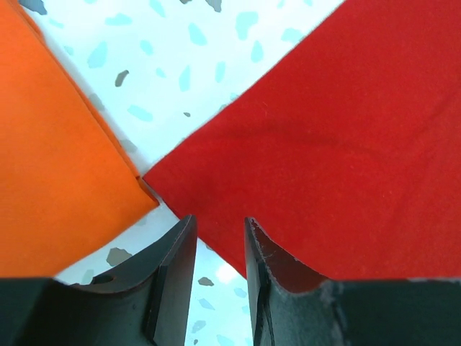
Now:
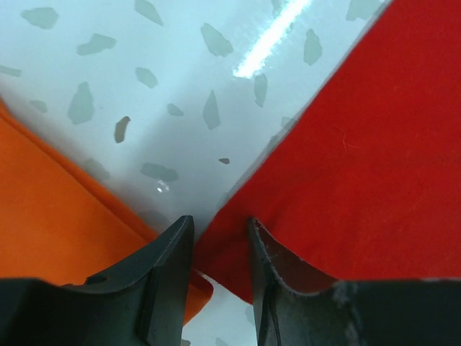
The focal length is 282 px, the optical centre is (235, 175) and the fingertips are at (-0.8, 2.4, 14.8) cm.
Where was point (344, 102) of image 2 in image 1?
[272, 90]
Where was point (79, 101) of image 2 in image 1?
[97, 53]
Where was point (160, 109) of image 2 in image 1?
[151, 70]
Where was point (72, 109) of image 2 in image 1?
[90, 57]
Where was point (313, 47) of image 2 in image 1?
[258, 52]
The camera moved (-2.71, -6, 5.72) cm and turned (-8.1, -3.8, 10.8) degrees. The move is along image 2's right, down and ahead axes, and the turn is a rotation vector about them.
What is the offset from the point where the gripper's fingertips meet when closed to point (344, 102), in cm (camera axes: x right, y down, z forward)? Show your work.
In image 1: (272, 90)
Lens distortion: small
With the camera's turn undone = (272, 90) rotated by (8.1, 3.8, -10.8) degrees = (272, 36)
Parallax in x = 272 − 344 = -72 px
Pixels from centre = 272 − 235 = 37 px
Depth = (focal length × move right − pixels from centre × move ahead) ÷ parallax = (282 × (-2.71) − 37 × 5.72) ÷ (-72) = (-764.22 − 211.64) ÷ (-72) = -975.86 ÷ (-72) = 13.6 cm
Right of the camera = (x − centre x) × depth ÷ focal length = (344 − 235) × 13.6 ÷ 282 = 5.3 cm
Down from the camera = (y − centre y) × depth ÷ focal length = (102 − 175) × 13.6 ÷ 282 = -3.5 cm
From the fingertips = (right, down, depth) − fingertips = (5.3, -3.5, 13.6) − (-0.8, 2.4, 14.8) = (6.1, -5.9, -1.2) cm
If I closed now, would that point be between the fingertips? no
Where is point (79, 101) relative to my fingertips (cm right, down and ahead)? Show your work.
In image 1: (97, 53)
Lens distortion: small
With the camera's turn undone = (97, 53) rotated by (8.1, 3.8, -10.8) degrees = (87, 36)
Parallax in y = 36 − 101 = -65 px
Pixels from centre = 36 − 175 = -139 px
Depth = (focal length × move down − pixels from centre × move ahead) ÷ parallax = (282 × (-6) − (-139) × 5.72) ÷ (-65) = (-1692 − (-795.08)) ÷ (-65) = -896.92 ÷ (-65) = 13.8 cm
Right of the camera = (x − centre x) × depth ÷ focal length = (79 − 235) × 13.8 ÷ 282 = -7.6 cm
Down from the camera = (y − centre y) × depth ÷ focal length = (101 − 175) × 13.8 ÷ 282 = -3.6 cm
From the fingertips = (right, down, depth) − fingertips = (-7.6, -3.6, 13.8) − (-0.8, 2.4, 14.8) = (-6.8, -6.0, -1.0) cm
If I closed now, would that point be between the fingertips? no
